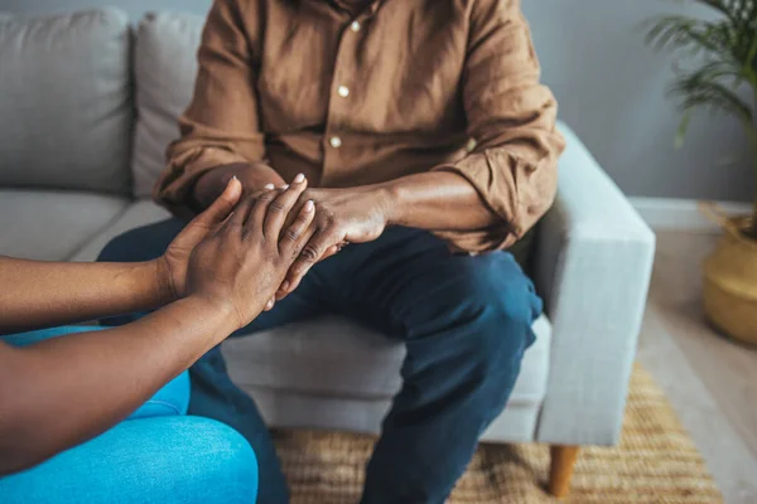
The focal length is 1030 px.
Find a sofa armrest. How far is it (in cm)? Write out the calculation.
Pixel: (589, 300)
Endpoints: (574, 134), (587, 444)
Size in pixels = sqrt((587 - 574)**2 + (444 - 134)**2) = 310 px
Actual size ~ 49.8 cm
Distance from the camera = focal length * actual size / size in pixels = 1030 * 49.8 / 310 = 165.5 cm
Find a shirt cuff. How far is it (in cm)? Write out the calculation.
Pixel: (189, 177)
Endpoints: (158, 203), (225, 149)
Size in pixels = sqrt((225 - 158)**2 + (203 - 149)**2) = 86 px
Actual size ~ 13.7 cm
Distance from the camera = focal length * actual size / size in pixels = 1030 * 13.7 / 86 = 164.1 cm
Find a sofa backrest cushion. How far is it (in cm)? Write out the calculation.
Pixel: (162, 88)
Endpoints: (143, 195), (174, 14)
Size in pixels = sqrt((174 - 143)**2 + (195 - 14)**2) = 184 px
Actual size ~ 37.6 cm
Distance from the camera = focal length * actual size / size in pixels = 1030 * 37.6 / 184 = 210.5 cm
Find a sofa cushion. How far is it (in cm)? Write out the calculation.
Pixel: (352, 362)
Endpoints: (226, 357), (546, 367)
Size in pixels = sqrt((546 - 226)**2 + (367 - 357)**2) = 320 px
Actual size ~ 51.8 cm
Distance from the camera = focal length * actual size / size in pixels = 1030 * 51.8 / 320 = 166.7 cm
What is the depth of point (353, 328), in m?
1.666
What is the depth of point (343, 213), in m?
1.398
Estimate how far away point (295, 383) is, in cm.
169.8
